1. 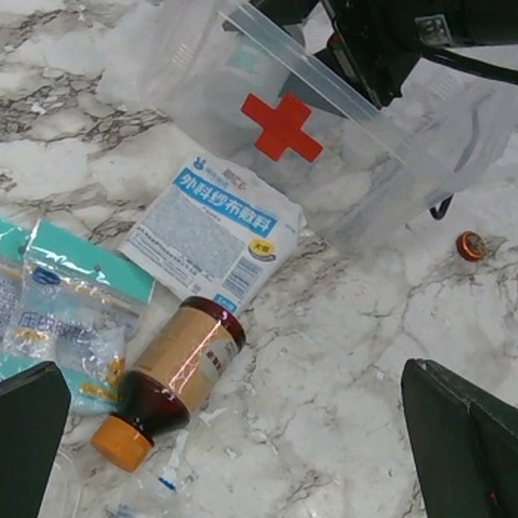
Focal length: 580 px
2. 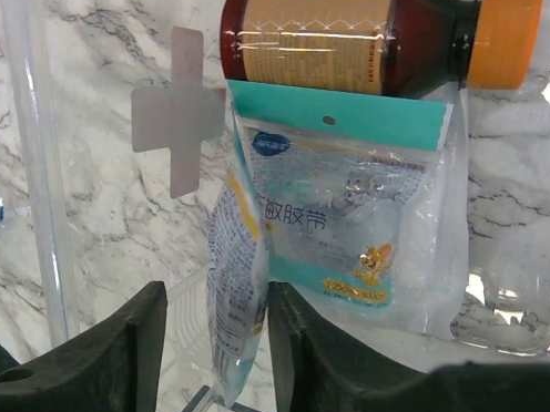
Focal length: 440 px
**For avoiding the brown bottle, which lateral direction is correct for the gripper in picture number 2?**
left

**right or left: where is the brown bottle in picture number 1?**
left

